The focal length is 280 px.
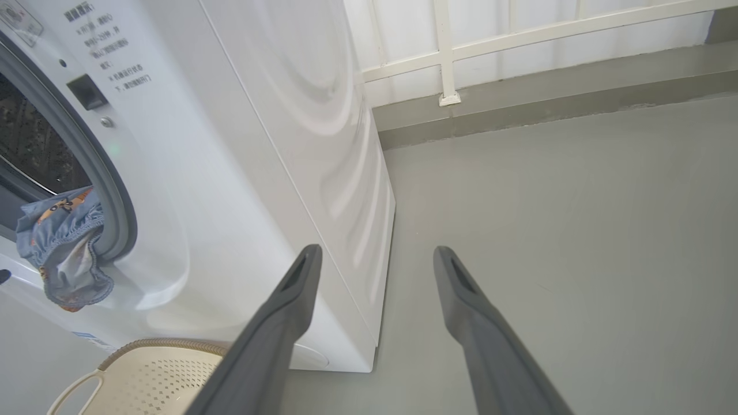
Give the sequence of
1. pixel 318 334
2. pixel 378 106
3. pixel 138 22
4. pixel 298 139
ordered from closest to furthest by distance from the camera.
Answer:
pixel 138 22, pixel 298 139, pixel 318 334, pixel 378 106

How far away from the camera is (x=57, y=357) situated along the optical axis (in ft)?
1.711

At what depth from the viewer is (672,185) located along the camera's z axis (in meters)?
0.452

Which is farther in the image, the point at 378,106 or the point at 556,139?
the point at 378,106

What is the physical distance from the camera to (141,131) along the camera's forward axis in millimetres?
159

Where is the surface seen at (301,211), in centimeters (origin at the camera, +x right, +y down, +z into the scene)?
(-5.6, 0.5, 23.5)

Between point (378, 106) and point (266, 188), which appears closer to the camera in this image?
point (266, 188)

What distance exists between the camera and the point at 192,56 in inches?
5.63

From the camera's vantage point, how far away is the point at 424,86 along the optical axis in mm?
767

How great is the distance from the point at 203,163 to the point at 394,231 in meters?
0.426

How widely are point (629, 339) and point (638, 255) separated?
0.133 m

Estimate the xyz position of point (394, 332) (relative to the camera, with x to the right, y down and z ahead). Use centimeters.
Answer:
(3.7, 18.7, 41.3)

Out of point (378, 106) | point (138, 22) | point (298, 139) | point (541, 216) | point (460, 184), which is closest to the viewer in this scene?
point (138, 22)

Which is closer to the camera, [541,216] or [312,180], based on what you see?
[312,180]

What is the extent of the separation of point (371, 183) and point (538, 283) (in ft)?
0.929

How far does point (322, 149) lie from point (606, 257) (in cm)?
42.7

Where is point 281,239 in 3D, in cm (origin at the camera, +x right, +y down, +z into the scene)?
(-6.4, 2.5, 20.9)

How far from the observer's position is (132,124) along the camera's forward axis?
15.5cm

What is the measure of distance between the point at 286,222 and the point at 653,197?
577 millimetres

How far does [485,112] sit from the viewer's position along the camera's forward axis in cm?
68.4

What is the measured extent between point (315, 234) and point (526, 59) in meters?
0.774

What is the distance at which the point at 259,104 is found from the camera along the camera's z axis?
0.630 feet

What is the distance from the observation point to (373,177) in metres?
0.456
